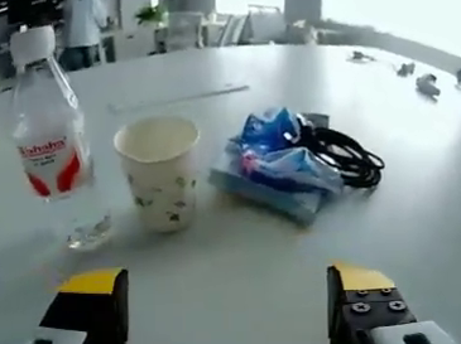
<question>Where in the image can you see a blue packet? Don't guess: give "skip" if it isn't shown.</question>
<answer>x=275, y=163</answer>
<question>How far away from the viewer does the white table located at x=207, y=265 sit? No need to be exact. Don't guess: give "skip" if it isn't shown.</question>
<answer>195 millimeters</answer>
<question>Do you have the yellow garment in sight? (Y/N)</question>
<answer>N</answer>
